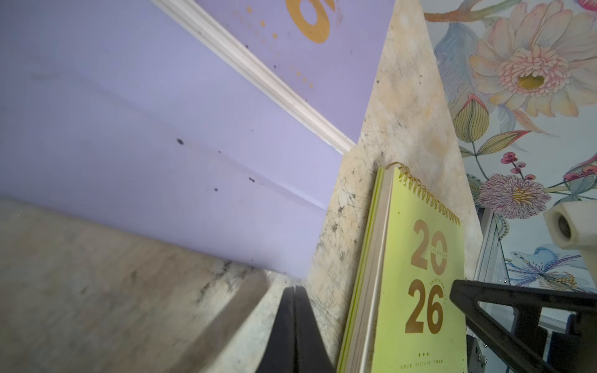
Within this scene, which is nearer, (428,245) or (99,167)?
(99,167)

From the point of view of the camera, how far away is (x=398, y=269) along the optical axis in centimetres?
14.9

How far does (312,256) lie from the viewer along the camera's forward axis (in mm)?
118

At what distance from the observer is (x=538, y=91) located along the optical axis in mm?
259

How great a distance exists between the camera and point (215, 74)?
9.0cm

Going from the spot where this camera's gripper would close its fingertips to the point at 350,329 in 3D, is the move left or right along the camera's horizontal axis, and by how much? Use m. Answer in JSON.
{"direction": "right", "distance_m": 0.035}

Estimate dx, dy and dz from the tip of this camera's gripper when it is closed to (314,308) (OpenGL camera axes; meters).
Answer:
(0.011, -0.019, -0.028)

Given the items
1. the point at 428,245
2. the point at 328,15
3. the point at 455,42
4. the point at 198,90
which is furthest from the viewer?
the point at 455,42

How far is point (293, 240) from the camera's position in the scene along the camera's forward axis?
11.1 cm

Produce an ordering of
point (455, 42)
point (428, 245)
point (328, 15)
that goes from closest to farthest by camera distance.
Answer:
point (328, 15)
point (428, 245)
point (455, 42)

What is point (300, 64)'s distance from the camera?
0.105m

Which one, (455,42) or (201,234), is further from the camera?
(455,42)

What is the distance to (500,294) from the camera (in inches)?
5.39

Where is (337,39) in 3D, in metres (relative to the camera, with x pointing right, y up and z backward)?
(0.024, 0.077, -0.120)

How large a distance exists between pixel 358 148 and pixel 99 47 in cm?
13.8

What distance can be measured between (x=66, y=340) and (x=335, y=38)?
0.536ft

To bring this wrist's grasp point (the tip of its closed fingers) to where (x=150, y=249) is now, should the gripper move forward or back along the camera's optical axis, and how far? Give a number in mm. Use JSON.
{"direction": "back", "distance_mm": 18}

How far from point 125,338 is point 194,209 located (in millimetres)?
46

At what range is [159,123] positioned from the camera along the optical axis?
0.258 ft

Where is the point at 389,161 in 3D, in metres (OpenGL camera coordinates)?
(0.078, 0.016, -0.175)

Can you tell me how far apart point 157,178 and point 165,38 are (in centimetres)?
5.1

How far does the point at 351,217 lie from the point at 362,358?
0.260 feet

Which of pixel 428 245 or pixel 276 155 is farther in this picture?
pixel 428 245

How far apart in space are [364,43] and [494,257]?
43.0 centimetres

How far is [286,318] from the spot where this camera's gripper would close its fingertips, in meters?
0.022

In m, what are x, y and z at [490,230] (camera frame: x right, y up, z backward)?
(0.341, -0.080, -0.366)

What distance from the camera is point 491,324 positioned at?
0.136 m
